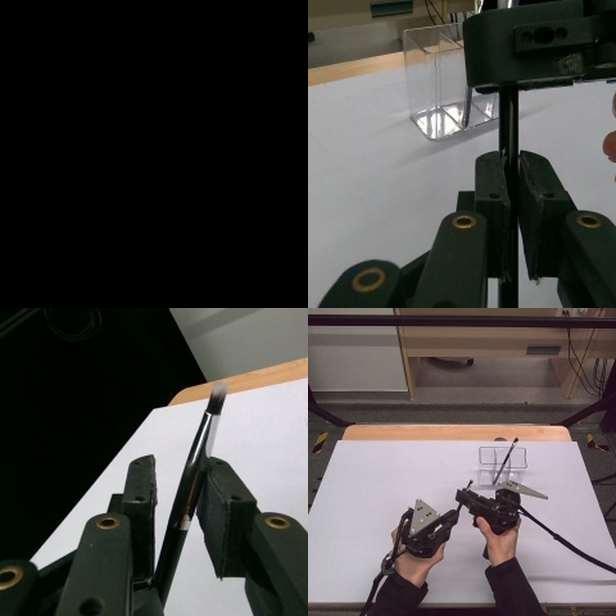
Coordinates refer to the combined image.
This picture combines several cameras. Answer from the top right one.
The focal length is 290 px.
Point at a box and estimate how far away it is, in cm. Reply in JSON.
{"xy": [431, 74], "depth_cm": 26.7}
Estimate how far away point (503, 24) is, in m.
0.08
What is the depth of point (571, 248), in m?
0.07
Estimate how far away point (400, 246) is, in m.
0.23
